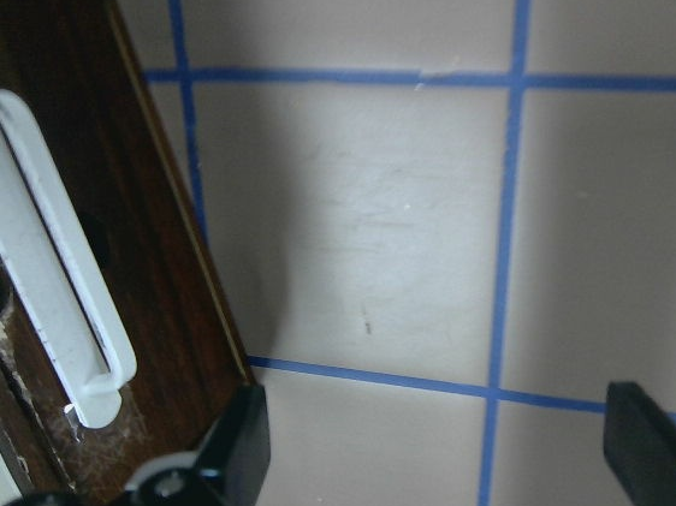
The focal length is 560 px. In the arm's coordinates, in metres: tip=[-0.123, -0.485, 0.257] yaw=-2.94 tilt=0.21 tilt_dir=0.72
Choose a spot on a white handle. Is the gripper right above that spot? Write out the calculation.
White handle: at (30, 182)
Spot straight below the gripper: (485, 207)
Offset right in the image ≈ -0.207 m
Offset up in the image ≈ 0.043 m
Image right, in the arm's axes = (cos(yaw), sin(yaw)) = (cos(-2.94), sin(-2.94)) = (-0.980, -0.200)
Image up, in the arm's axes = (-sin(yaw), cos(yaw)) = (0.200, -0.980)
Move = offset right × image right + offset up × image up = -0.207 × (-0.980, -0.200) + 0.043 × (0.200, -0.980) = (0.211, -0.001) m
Target = tip + move = (-0.123, -0.485) + (0.211, -0.001) = (0.088, -0.486) m
Length of the move = √(0.211² + (-0.001)²) = 0.211 m
Lined up (within 0.02 m)? 0.211 ≥ 0.02, so no
